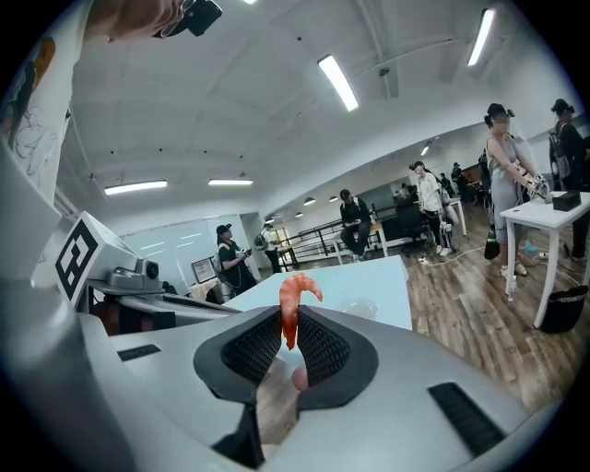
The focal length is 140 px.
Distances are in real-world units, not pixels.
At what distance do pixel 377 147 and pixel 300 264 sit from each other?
11.821ft

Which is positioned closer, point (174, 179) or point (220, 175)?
point (174, 179)

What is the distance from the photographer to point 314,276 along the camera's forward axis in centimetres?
99.6

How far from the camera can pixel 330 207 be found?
553.0 centimetres

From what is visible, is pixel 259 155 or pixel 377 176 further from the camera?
pixel 377 176

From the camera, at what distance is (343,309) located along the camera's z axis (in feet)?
1.612

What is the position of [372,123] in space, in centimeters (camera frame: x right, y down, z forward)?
(166.2, -237.2, 222.8)

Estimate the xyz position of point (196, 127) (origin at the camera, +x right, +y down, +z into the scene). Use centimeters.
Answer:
(-170.7, -190.9, 177.1)

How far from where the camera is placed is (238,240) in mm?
3753

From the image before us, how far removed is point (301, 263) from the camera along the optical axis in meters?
4.182

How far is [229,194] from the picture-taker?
379.1 centimetres

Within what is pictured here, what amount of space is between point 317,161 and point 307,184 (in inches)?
25.09

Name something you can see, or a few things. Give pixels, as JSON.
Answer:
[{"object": "shrimp", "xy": [293, 293]}]

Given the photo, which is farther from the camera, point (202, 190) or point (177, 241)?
point (202, 190)

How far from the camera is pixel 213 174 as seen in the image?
10.391 ft

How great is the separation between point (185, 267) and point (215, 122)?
302.5cm

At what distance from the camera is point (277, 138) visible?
2.887 meters

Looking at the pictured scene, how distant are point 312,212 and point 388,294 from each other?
17.592 ft
